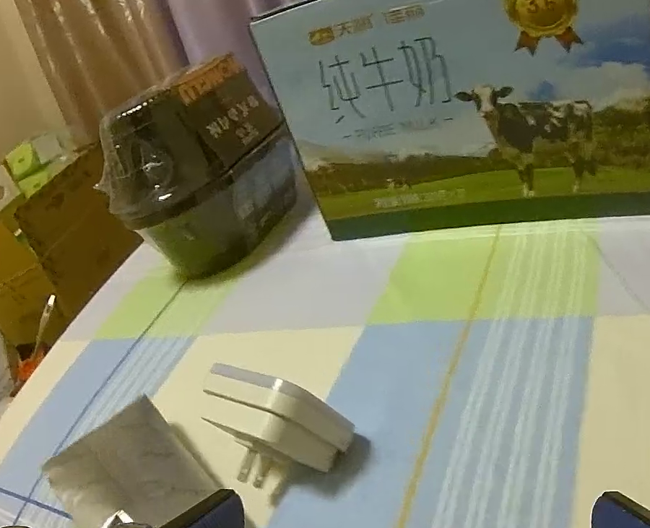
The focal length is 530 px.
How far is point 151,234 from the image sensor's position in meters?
0.456

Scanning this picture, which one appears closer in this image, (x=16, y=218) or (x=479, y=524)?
(x=479, y=524)

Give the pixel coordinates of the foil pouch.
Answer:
[152, 466]

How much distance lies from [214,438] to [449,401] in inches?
5.66

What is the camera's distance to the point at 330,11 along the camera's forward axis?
0.344m

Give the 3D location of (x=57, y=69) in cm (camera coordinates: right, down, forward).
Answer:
(-94.1, -70.4, 163.7)

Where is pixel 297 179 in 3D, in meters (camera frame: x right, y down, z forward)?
(-0.033, -0.096, 0.608)

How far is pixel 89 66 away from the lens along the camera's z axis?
1.634 meters

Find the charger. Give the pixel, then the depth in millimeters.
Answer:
[282,423], 232 millimeters

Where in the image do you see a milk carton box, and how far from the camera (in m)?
(477, 105), 0.347 m

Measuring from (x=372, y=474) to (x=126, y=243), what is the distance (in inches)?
47.98

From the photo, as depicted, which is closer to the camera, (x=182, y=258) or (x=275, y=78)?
(x=275, y=78)

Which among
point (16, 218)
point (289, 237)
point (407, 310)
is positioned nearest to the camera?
point (407, 310)

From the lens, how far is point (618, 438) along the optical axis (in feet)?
0.686

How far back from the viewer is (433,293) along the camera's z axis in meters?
0.350

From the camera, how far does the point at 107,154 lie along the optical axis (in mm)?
434

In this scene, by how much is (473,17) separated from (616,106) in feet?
0.356

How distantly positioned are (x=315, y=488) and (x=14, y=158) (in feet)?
4.594

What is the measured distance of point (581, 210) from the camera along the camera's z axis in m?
0.361

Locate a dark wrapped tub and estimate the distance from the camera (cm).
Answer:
(203, 178), 43.4 cm

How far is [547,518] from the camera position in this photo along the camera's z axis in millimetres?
191
